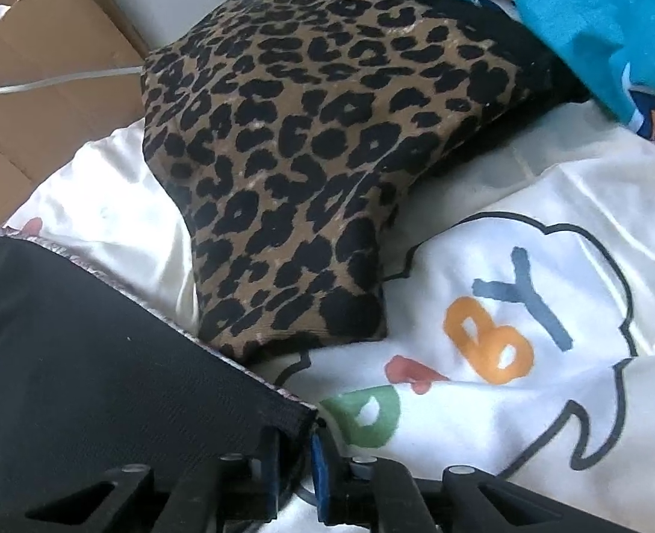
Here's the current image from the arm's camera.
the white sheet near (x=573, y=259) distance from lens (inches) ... 7.7
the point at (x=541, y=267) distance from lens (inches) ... 7.8
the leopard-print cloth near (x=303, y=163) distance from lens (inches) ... 9.2
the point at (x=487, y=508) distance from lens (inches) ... 2.7
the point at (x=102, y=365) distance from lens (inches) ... 9.4
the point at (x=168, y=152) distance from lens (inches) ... 10.0
